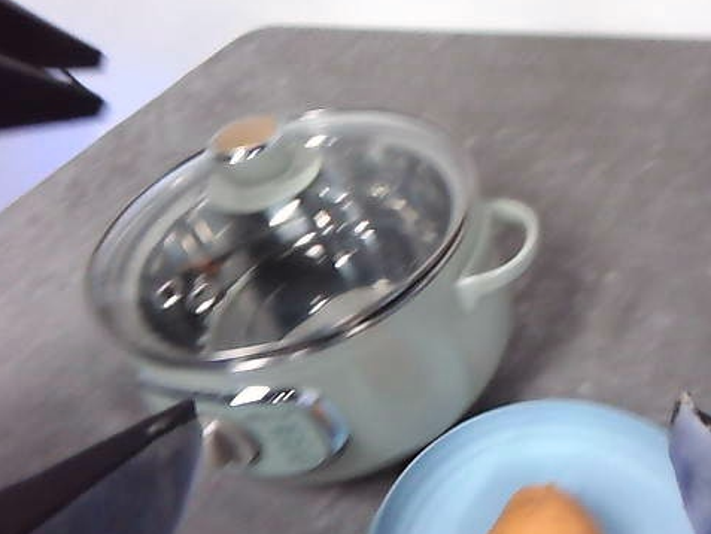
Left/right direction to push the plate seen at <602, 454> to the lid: left.
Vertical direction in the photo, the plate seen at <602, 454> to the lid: up.
